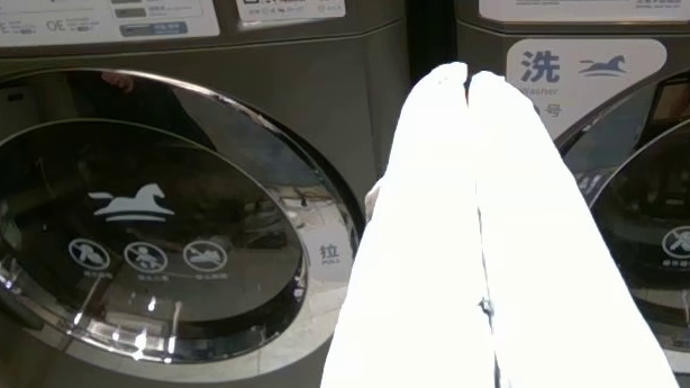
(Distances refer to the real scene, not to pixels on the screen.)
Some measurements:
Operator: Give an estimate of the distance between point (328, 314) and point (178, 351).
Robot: 249 mm.
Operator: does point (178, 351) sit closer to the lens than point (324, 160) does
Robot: No.
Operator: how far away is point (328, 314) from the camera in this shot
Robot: 983 mm.
